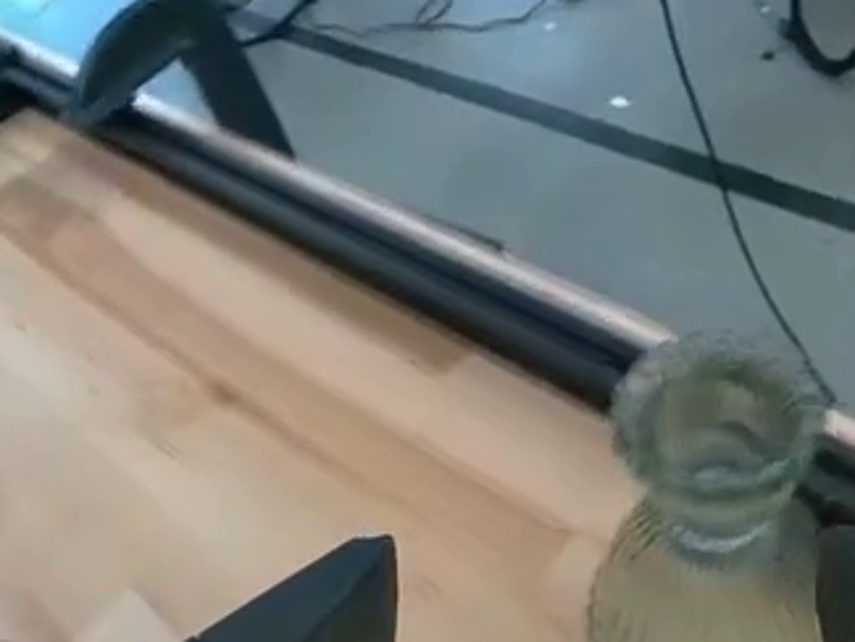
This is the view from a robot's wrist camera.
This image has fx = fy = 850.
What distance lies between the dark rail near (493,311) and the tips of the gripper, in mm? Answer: 189 mm.
